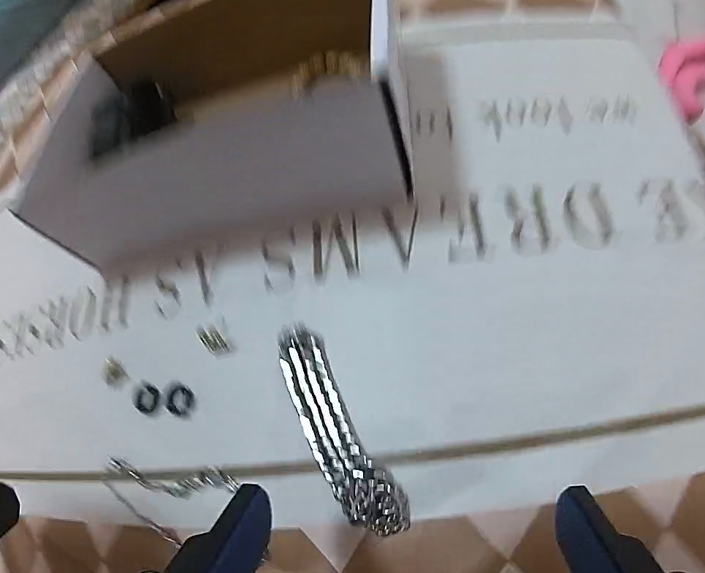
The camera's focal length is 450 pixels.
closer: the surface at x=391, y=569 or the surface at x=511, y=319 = The surface at x=391, y=569
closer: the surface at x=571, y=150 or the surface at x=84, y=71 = The surface at x=571, y=150
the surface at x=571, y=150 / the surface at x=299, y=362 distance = 6 inches
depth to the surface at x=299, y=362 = 7 inches
